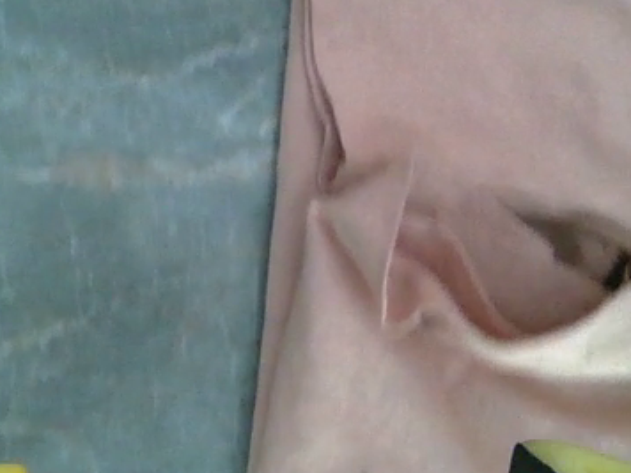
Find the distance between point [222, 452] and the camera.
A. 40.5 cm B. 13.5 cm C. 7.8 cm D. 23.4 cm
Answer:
D.
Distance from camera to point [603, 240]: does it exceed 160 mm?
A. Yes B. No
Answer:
A.
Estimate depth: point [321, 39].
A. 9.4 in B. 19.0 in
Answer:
A.
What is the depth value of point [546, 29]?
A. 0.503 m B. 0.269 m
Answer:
B.
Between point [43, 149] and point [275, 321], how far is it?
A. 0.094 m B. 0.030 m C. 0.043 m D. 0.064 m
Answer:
A.
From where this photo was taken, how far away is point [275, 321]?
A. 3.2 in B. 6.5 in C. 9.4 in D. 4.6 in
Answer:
C.
